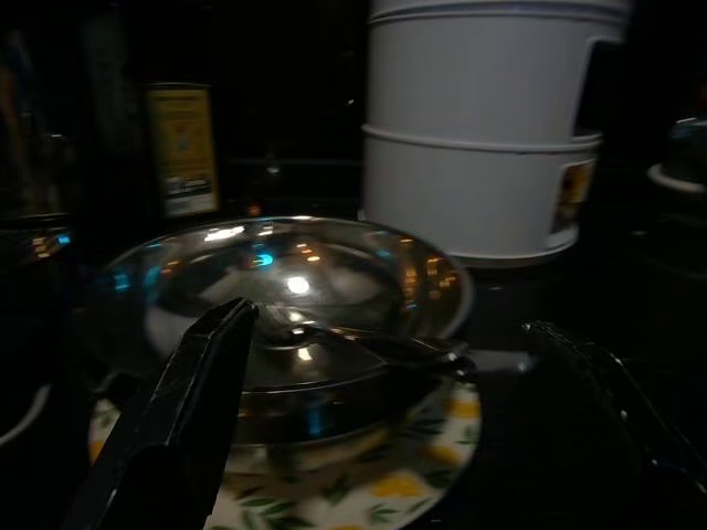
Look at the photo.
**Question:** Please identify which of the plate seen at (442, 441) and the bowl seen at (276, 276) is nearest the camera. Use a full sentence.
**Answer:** Comparing how far the plate seen at (442, 441) and the bowl seen at (276, 276) are from the camera, the nearer is the plate.

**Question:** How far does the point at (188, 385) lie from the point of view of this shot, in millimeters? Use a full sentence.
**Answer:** The camera sees the point at (188, 385) at a depth of 73mm.

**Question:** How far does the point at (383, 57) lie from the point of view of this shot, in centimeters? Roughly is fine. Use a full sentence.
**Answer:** Looking through the camera, the point at (383, 57) is about 40cm away.

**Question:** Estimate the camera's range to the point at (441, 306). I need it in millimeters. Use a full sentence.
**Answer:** Seen from the camera, the point at (441, 306) lies at a depth of 190mm.

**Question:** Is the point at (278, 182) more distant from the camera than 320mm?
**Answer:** yes

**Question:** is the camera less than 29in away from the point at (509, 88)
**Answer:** yes

